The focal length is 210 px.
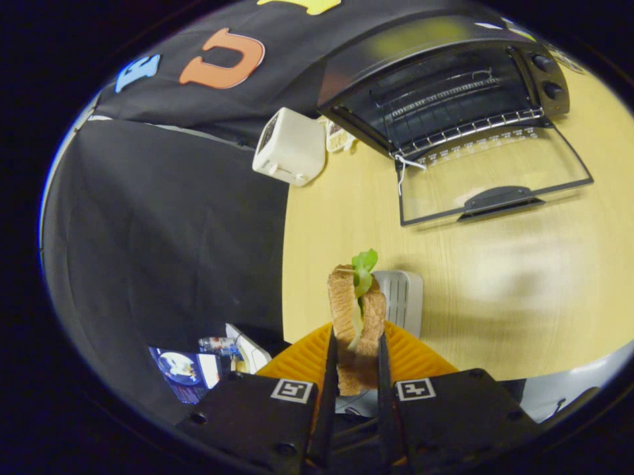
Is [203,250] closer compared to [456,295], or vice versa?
[456,295]

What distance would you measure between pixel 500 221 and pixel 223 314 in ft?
2.98

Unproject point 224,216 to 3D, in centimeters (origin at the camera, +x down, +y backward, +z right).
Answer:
(-9.0, -76.1, -35.9)

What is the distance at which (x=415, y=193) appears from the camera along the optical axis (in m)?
0.30

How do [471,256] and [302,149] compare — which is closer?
[471,256]

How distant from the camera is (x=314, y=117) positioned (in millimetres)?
658

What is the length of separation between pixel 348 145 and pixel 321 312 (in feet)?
1.38

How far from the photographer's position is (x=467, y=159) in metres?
0.24

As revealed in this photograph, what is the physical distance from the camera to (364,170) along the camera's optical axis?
0.41 m

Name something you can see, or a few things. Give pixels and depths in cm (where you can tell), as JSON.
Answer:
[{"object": "sandwich", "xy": [356, 324], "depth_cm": 11.9}, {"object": "white toaster", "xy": [289, 146], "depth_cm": 41.7}, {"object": "desk", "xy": [524, 284], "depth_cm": 15.4}, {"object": "metal wire rack", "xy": [471, 125]}, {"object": "open toaster oven", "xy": [444, 92]}, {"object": "clear glass door", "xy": [491, 171]}]

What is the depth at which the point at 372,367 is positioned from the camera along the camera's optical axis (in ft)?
0.33

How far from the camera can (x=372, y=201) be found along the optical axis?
37.9 cm

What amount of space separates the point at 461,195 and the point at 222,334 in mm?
936

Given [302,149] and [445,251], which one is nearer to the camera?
[445,251]

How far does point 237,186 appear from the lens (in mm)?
785

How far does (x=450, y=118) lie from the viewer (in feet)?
0.75

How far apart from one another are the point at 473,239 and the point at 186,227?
838 millimetres

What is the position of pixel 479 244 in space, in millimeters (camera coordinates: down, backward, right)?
(10, -217, 209)
